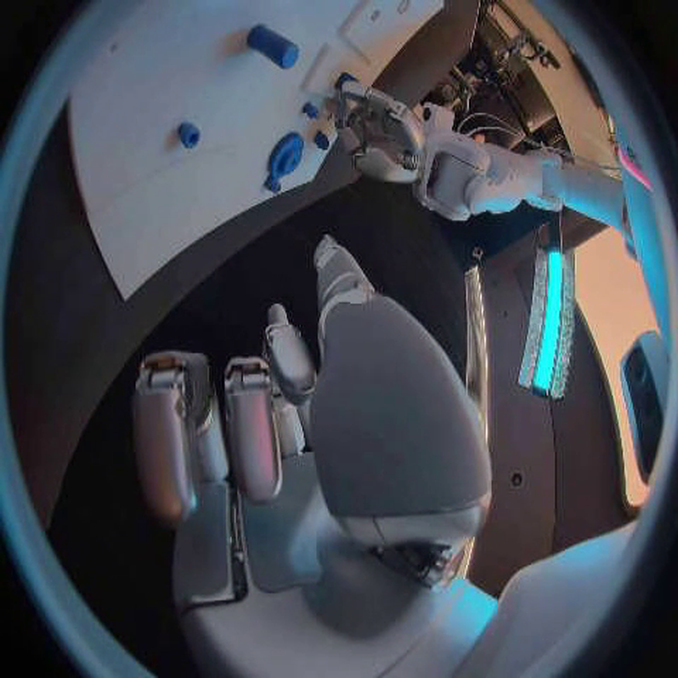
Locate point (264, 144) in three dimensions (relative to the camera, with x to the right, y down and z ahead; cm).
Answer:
(-8.4, -18.7, 17.5)

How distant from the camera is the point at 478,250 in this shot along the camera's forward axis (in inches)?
86.24

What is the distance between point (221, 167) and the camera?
14.6cm

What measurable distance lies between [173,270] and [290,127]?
0.709 ft

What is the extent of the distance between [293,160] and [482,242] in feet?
10.190

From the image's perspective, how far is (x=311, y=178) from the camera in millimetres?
368

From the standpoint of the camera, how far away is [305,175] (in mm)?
336

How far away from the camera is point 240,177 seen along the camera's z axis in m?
0.187

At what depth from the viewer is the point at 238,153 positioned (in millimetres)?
151

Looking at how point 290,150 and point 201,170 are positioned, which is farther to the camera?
point 290,150

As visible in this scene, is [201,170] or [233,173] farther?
[233,173]

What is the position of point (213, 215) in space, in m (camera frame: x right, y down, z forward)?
(-0.154, -0.126, 0.195)

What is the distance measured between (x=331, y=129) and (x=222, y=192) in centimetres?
21.4

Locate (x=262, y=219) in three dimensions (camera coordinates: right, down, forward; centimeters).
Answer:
(-14.5, -19.1, 34.0)

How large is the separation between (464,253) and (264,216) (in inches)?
111.45

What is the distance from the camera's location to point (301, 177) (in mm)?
327

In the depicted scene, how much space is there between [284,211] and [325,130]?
18.7 centimetres

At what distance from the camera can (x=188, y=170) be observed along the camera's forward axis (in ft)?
0.368

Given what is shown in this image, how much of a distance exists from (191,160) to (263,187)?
0.155 meters

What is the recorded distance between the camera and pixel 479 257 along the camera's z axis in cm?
220.4
